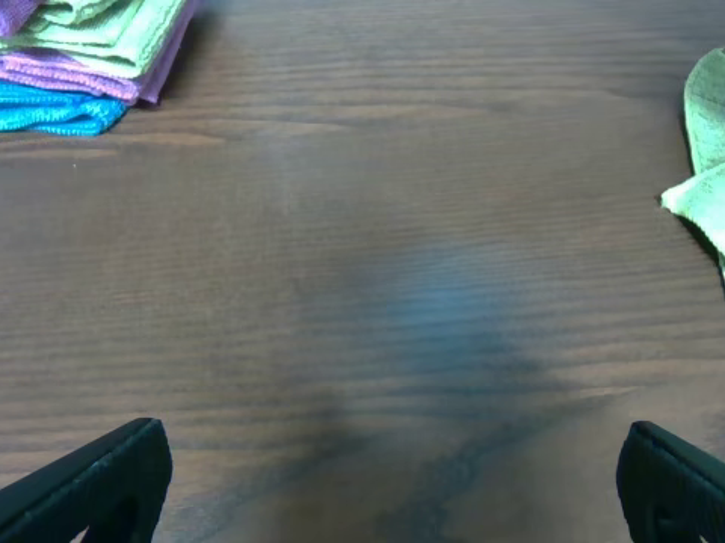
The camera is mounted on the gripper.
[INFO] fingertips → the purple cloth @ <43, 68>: 11.1 inches
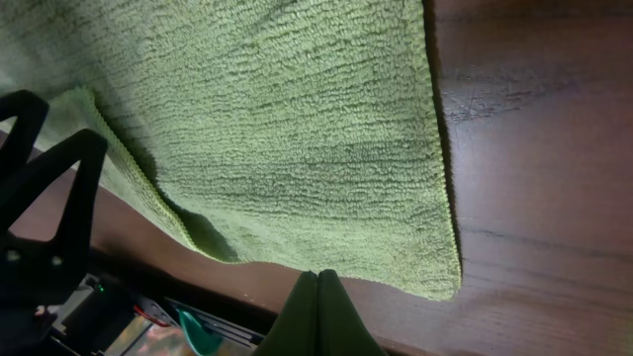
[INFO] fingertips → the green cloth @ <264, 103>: 2.9 inches
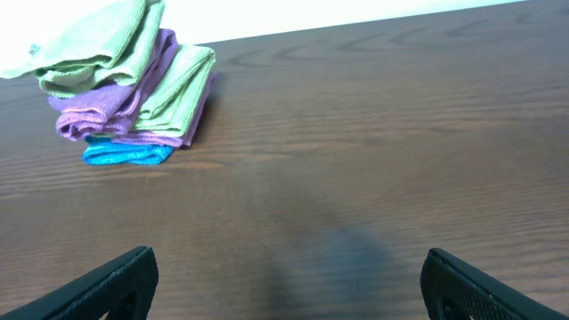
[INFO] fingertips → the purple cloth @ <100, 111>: 10.0 inches
